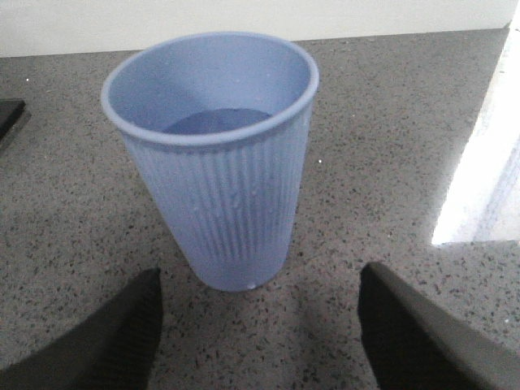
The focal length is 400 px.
Figure out the distance from the fingertips to the light blue ribbed cup. (in centimetres) Return JSON. Answer: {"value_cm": 4.3}
